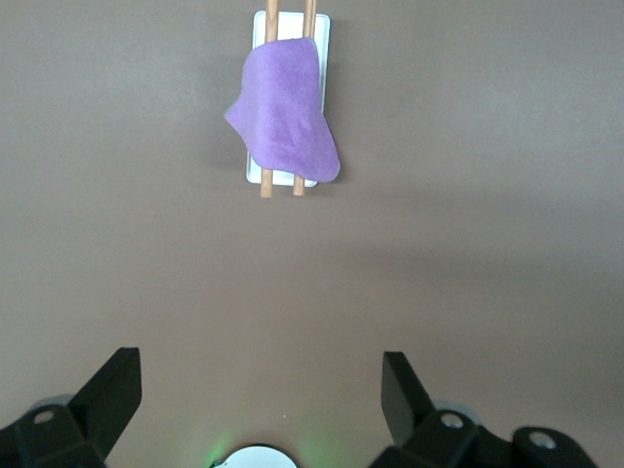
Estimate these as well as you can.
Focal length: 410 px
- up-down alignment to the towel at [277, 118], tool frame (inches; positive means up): +5.9
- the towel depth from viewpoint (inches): 18.6
